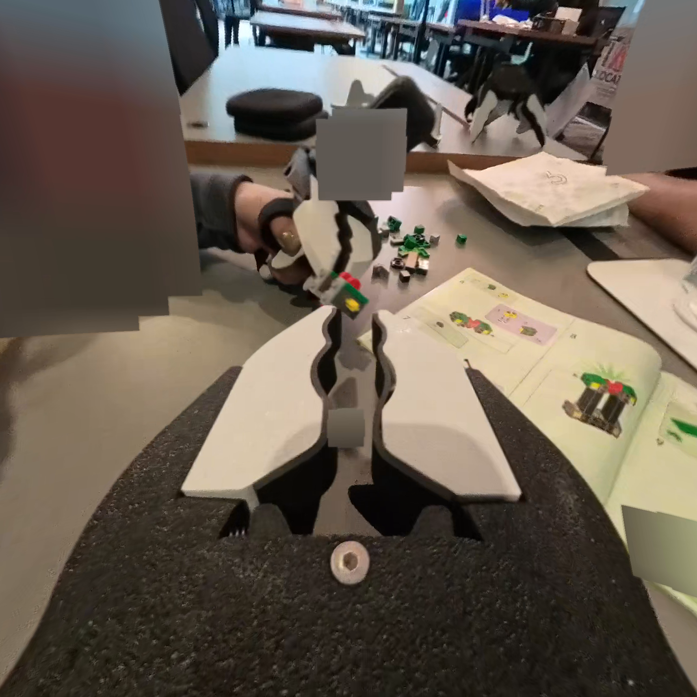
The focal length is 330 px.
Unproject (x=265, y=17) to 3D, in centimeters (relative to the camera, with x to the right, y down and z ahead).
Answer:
(-61.7, -245.8, 234.7)

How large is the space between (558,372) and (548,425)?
0.186ft

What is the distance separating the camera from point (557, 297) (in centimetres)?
33.8

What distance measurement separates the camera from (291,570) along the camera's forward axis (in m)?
0.050

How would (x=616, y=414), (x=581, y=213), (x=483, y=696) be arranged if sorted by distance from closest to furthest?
(x=483, y=696) < (x=616, y=414) < (x=581, y=213)

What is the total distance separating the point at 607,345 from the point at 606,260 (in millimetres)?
194

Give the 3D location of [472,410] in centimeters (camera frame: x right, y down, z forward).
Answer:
(3.1, 1.5, 8.1)

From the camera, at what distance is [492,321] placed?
300 millimetres

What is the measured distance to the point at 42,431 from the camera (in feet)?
0.659

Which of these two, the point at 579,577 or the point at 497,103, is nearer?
the point at 579,577

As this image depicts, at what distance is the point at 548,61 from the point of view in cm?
239.1

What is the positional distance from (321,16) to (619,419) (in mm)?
4023

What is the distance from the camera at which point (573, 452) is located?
0.202m

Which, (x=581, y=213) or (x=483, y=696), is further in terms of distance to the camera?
(x=581, y=213)

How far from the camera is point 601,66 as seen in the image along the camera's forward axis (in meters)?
3.970

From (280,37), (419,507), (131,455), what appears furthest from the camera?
(280,37)

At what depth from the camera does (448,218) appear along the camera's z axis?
0.440 m

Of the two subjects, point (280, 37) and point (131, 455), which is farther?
point (280, 37)

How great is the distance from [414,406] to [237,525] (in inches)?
1.80

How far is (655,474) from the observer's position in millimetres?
212

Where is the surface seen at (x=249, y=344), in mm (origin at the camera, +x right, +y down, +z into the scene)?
(-79, -3, 261)

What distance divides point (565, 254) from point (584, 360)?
0.683 feet

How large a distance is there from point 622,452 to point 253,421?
0.248 meters
